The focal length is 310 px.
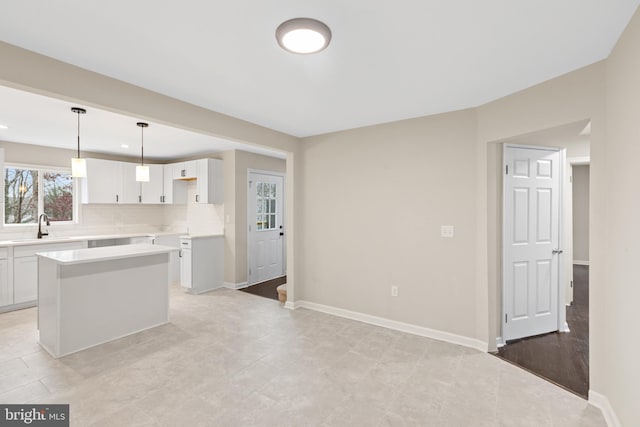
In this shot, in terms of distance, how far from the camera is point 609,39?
1857 mm

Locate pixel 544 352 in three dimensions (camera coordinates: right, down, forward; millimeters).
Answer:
(2203, 1364, 2996)

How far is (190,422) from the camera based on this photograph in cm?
199

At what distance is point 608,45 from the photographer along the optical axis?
192cm

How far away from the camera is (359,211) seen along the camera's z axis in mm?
3836

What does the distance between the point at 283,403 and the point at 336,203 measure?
2.43 m

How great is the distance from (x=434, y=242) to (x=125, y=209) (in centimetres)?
575

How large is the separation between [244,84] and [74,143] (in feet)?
13.2

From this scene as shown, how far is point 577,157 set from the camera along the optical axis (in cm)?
388

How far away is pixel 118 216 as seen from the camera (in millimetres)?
5910

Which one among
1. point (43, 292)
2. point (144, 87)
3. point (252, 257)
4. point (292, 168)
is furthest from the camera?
point (252, 257)

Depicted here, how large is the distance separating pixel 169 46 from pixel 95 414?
2.48 meters

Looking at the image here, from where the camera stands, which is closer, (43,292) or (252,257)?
(43,292)

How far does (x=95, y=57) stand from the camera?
2.09 metres

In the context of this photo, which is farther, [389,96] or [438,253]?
[438,253]

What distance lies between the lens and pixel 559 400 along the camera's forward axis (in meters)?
2.24

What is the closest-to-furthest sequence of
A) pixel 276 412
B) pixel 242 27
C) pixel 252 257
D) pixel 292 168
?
pixel 242 27 < pixel 276 412 < pixel 292 168 < pixel 252 257

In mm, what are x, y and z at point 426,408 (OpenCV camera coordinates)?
(753, 1378, 2158)

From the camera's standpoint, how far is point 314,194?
4262 millimetres

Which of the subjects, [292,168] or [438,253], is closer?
[438,253]

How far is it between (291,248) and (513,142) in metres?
2.93

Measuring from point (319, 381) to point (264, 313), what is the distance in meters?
1.76

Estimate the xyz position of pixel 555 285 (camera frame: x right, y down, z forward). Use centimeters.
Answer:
(265, 81, 344)
